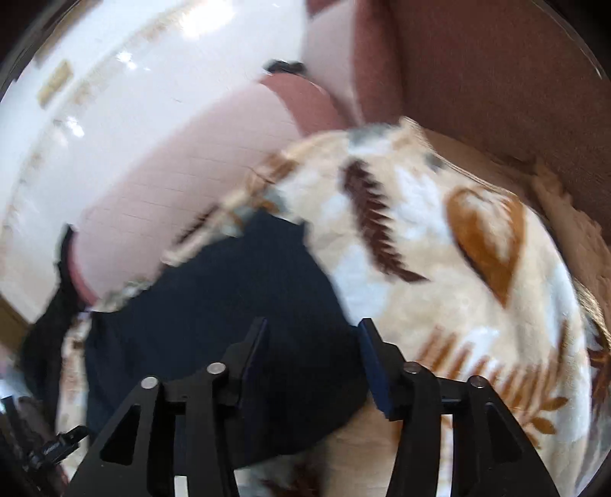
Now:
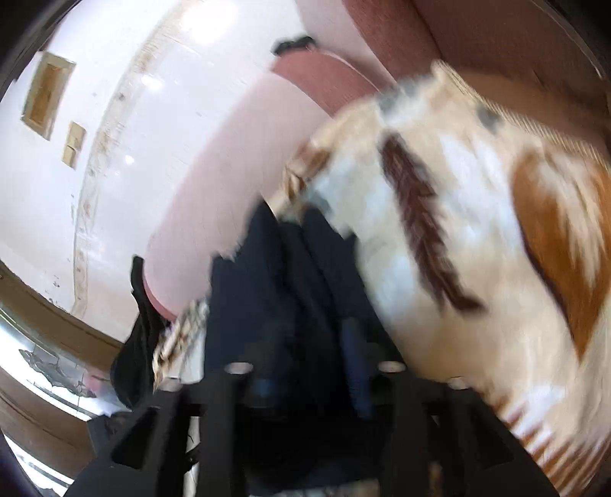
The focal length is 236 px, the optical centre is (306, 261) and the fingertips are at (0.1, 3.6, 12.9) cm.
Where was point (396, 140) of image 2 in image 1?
[360, 165]
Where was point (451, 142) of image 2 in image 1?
[404, 173]
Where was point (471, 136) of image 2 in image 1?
[419, 172]
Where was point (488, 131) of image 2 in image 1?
[433, 171]
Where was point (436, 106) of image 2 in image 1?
[397, 147]
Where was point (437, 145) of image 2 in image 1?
[392, 173]
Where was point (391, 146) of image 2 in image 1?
[354, 168]
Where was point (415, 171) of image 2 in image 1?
[371, 189]
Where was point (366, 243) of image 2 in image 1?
[320, 236]
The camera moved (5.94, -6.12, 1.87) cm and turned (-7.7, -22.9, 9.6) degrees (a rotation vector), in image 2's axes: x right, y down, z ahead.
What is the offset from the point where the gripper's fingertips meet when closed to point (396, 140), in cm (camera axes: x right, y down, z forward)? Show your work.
Same point in image 1: (360, 165)
Lens distortion: too large to triangulate
Depth: about 22.1 cm
Right of the camera: about 10.0 cm
Down from the camera: about -13.3 cm
Offset = (right, down, depth) - fingertips = (10.0, -13.3, 22.1) - (0.1, 3.6, 12.9) = (9.9, -16.9, 9.2) cm
Is that point where the fingertips would close? no
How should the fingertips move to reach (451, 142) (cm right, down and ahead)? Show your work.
Same point in image 1: (404, 173)
Lens distortion: too large to triangulate
Depth: about 16.4 cm
Right of the camera: about 13.3 cm
Down from the camera: about -10.9 cm
Offset = (right, down, depth) - fingertips = (13.3, -10.9, 16.4) - (0.1, 3.6, 12.9) = (13.2, -14.5, 3.5) cm
Is that point where the fingertips would close? no
